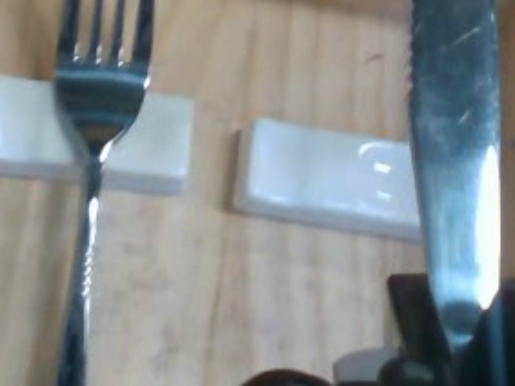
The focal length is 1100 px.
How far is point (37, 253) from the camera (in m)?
0.376
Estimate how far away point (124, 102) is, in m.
0.379
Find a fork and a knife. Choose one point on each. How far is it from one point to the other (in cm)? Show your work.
Fork: pixel (88, 217), depth ≈ 36.9 cm
Knife: pixel (455, 88), depth ≈ 17.3 cm
Gap in the image plane ≈ 9.4 cm
Depth gap = 36.9 - 17.3 = 19.6 cm
Straight-line distance = √(gap in the image plane² + depth gap²) = √(9.4² + 19.6²) = 21.7 cm
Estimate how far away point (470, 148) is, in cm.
17.1
